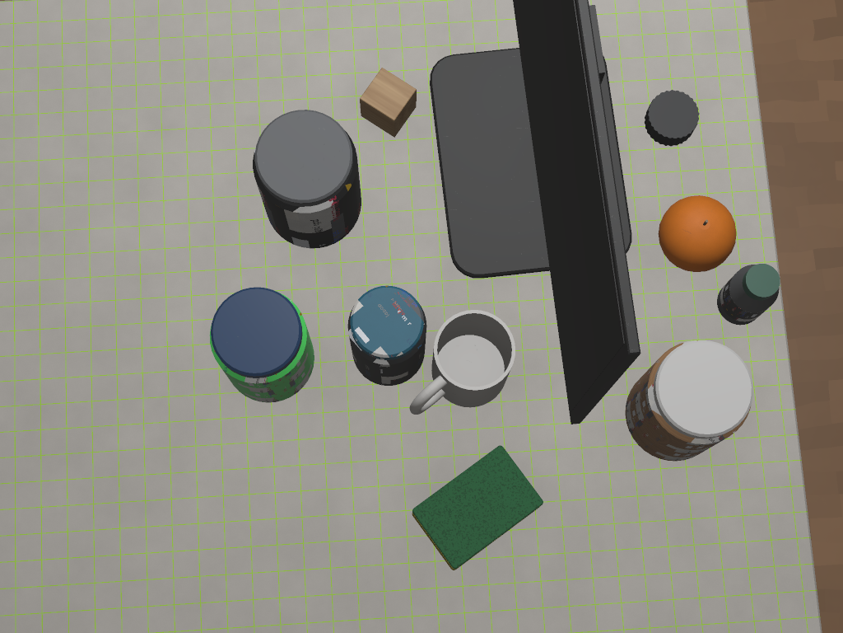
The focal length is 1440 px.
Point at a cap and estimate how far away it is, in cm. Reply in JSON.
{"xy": [671, 118], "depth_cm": 135.1}
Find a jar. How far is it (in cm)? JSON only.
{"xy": [308, 178], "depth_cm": 120.8}
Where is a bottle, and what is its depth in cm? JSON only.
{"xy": [748, 293], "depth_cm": 125.5}
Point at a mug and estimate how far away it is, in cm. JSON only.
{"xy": [468, 361], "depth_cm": 131.7}
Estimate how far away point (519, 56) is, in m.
1.37
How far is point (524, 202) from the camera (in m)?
1.34
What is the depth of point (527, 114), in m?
1.36
